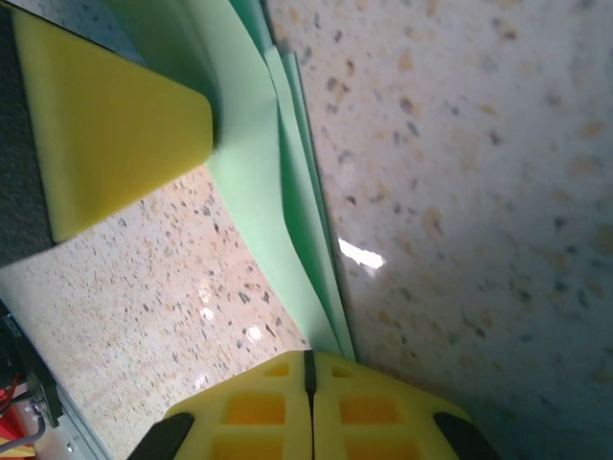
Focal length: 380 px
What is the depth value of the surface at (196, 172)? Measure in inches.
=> About 4.1 inches
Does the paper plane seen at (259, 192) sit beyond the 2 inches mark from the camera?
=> Yes
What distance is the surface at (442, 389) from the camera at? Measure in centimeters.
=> About 7.2 centimeters
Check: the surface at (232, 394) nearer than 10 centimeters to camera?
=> Yes
